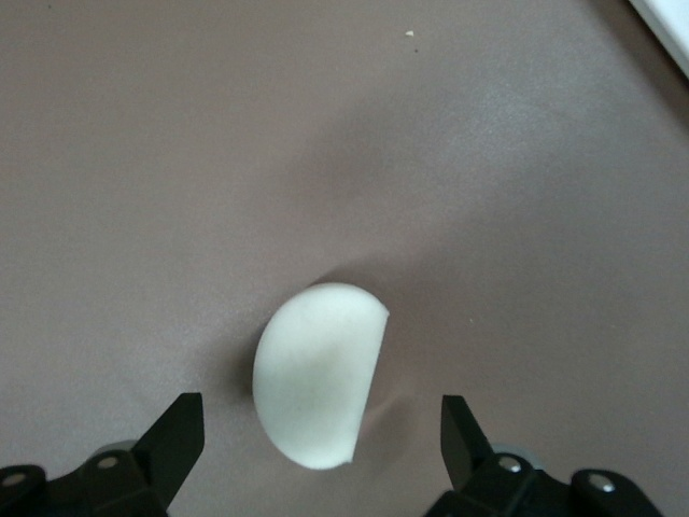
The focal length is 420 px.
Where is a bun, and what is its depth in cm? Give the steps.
Position in the image: (318, 373)
Edges: (290, 459), (335, 284)
Span in the image = √((335 − 290)² + (459 − 284)²) = 181 px
Physical span ≈ 6.2 cm
Distance from the camera = focal length × physical span / span in the image = 420 × 6.2 / 181 = 14.4 cm
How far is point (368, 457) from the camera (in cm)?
17.6
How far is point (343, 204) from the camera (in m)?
0.176
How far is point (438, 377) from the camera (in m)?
0.177
